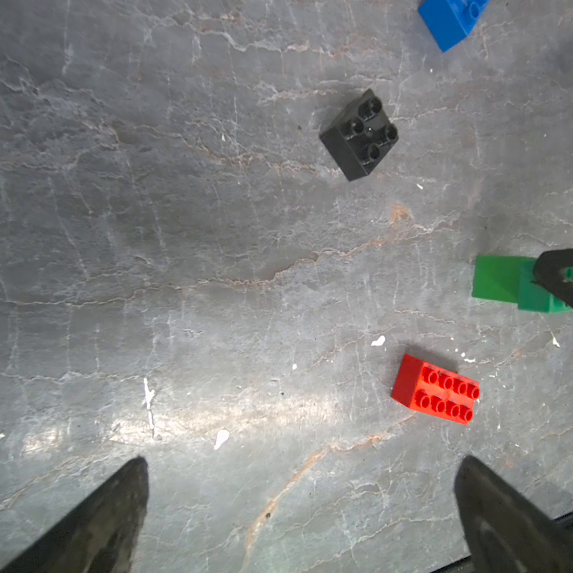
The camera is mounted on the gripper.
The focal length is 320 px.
end effector centering move for the blue brick at pixel (450, 20): 10 cm right / 14 cm up
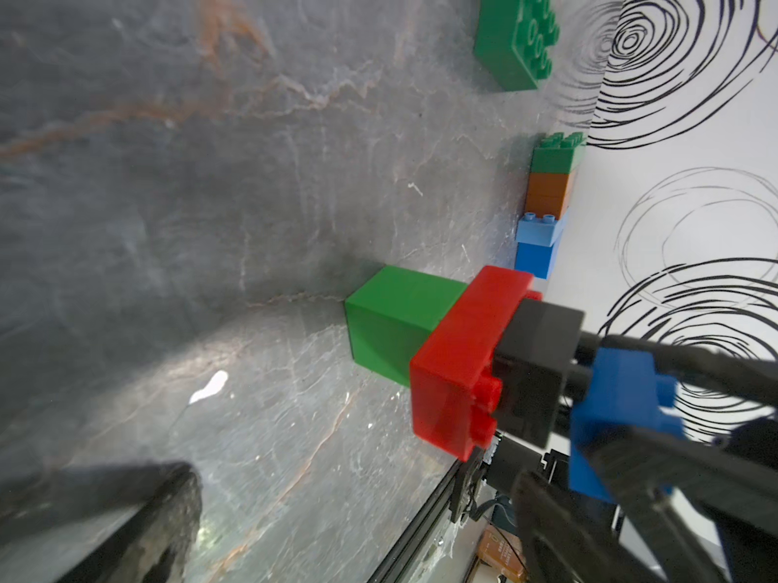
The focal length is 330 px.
end effector centering move for the green square brick at pixel (559, 152): 18 cm right / 6 cm up
